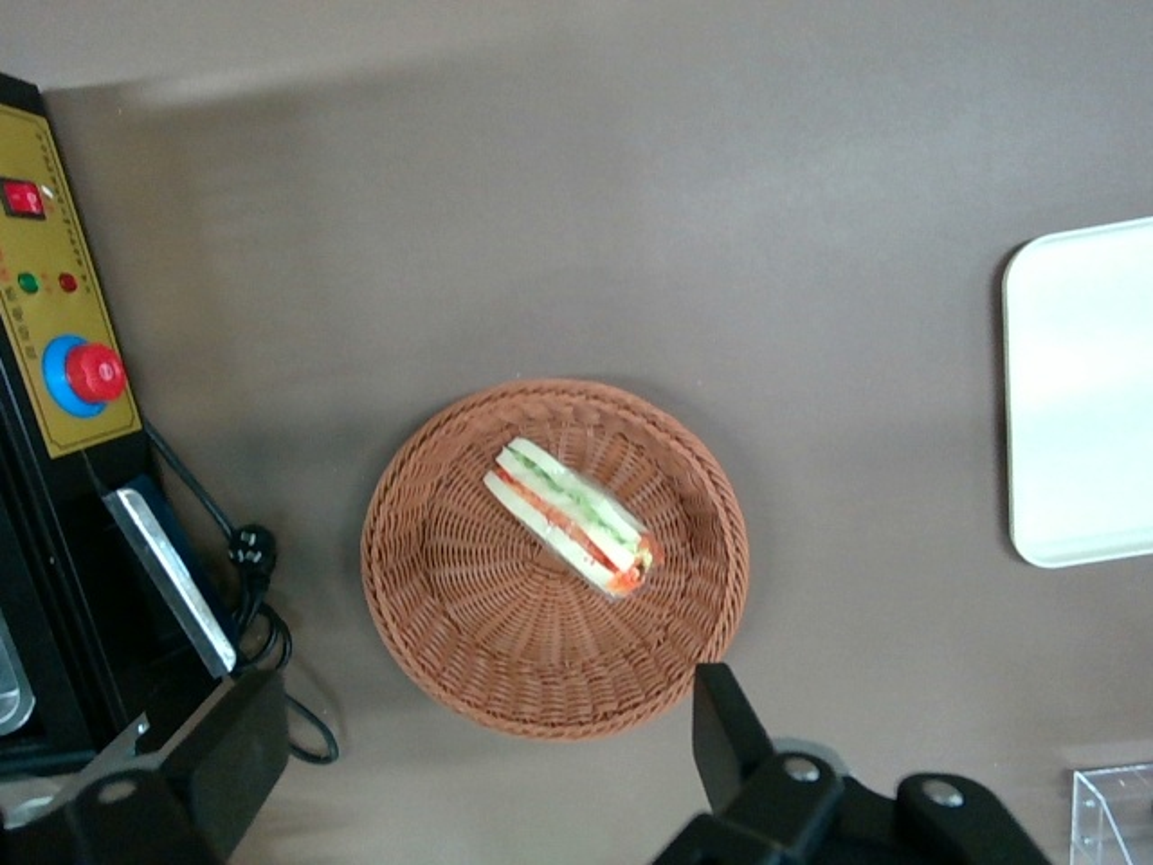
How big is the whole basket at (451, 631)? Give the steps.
True size ≈ 29.1 cm
Edge pixels: (361, 559), (748, 559)
Size in the image = 748 - 361 = 387 px
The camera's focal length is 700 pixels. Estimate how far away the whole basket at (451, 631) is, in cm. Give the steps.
Depth = focal length · true size / size in the image = 700 · 29.1 / 387 = 52.6 cm
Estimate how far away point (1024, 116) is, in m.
0.500
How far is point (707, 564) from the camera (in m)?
0.548
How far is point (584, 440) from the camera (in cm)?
54.2
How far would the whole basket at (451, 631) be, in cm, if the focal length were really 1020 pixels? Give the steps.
Depth = focal length · true size / size in the image = 1020 · 29.1 / 387 = 76.7 cm
